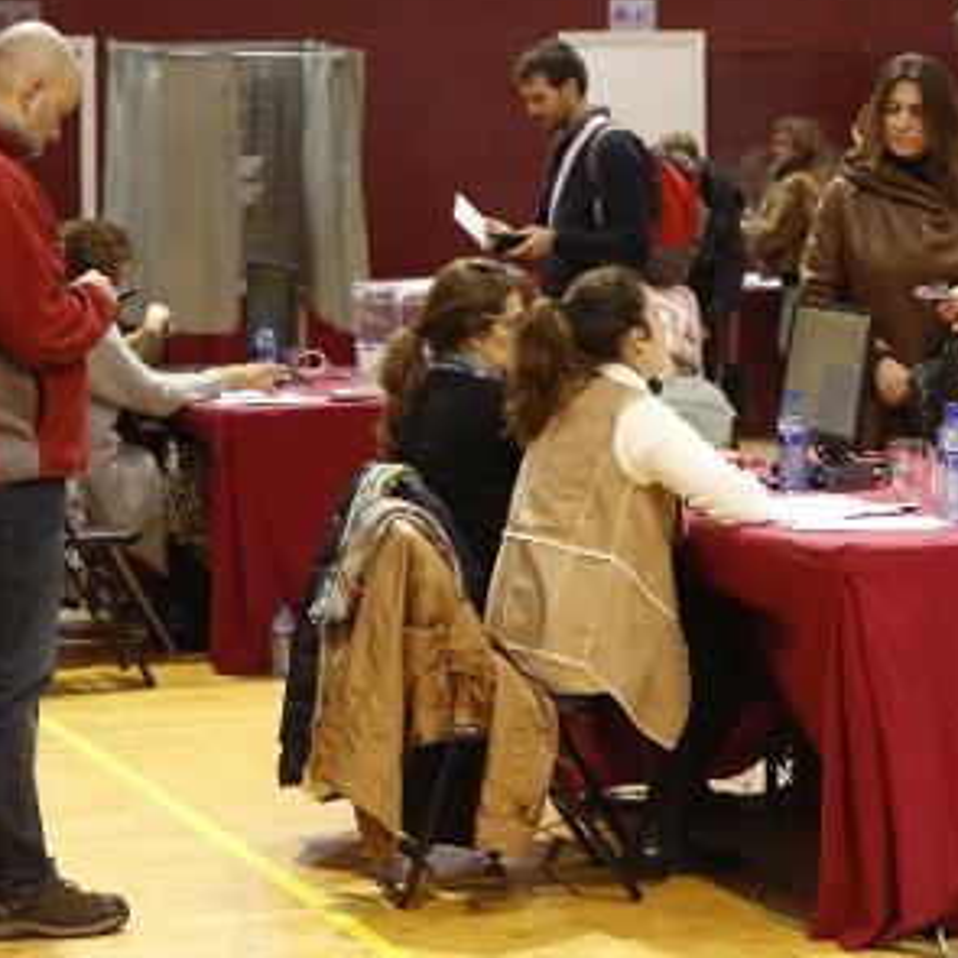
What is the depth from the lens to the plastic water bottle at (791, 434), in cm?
652.3
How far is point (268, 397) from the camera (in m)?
9.055
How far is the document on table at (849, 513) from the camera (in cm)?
606.6
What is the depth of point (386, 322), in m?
10.086
